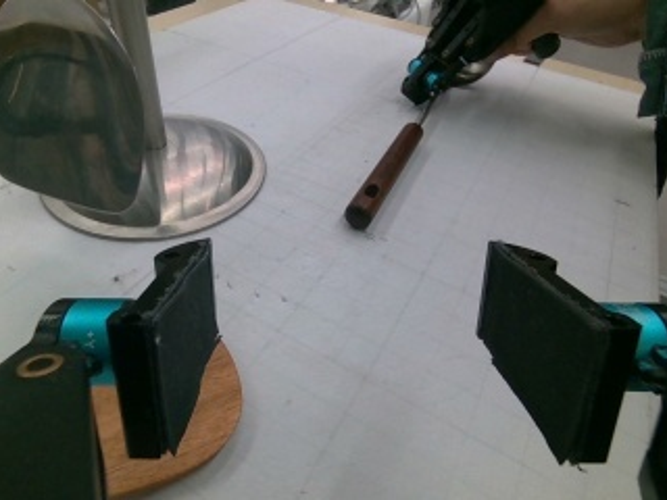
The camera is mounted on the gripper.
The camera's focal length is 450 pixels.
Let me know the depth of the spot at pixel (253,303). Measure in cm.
Estimated at 23 centimetres.

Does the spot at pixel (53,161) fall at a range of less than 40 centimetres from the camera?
yes

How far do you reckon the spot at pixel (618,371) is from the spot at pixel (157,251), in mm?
Around 230 millimetres.

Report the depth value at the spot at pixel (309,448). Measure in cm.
18 centimetres or so.

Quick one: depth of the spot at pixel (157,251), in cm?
It's roughly 25 centimetres from the lens.

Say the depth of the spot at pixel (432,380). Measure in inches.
Close to 8 inches.

